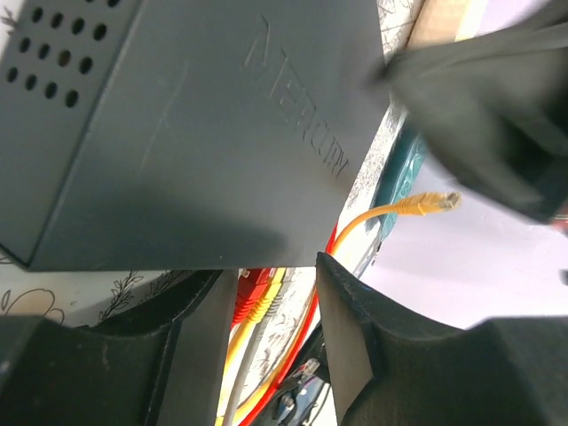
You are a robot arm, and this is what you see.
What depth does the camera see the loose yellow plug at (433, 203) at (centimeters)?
21.3 cm

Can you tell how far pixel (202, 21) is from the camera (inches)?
2.2 in

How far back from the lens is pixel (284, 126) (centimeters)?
9.7 cm

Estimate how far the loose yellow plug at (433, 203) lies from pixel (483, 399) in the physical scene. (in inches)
7.7 in

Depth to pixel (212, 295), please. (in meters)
0.101 m

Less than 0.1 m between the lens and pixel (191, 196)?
yes

